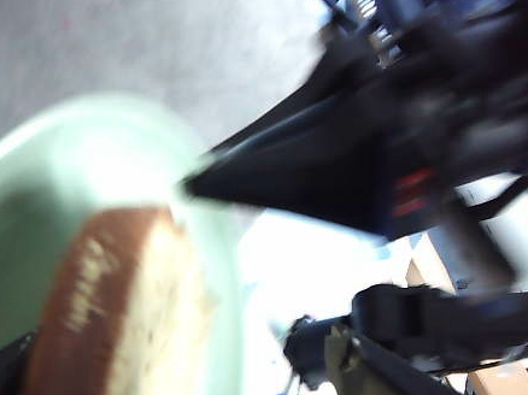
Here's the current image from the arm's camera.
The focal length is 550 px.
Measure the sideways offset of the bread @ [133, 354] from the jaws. 0.4 inches to the left
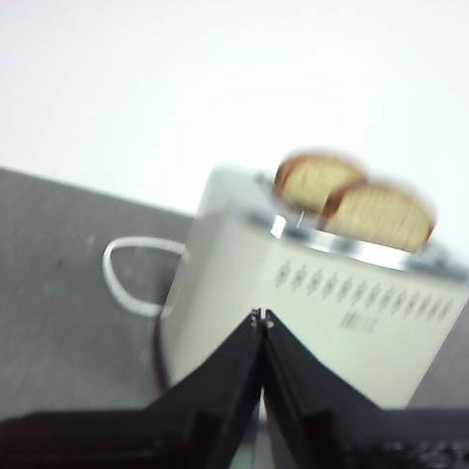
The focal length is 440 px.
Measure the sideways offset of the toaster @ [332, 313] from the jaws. 2.2 inches to the right
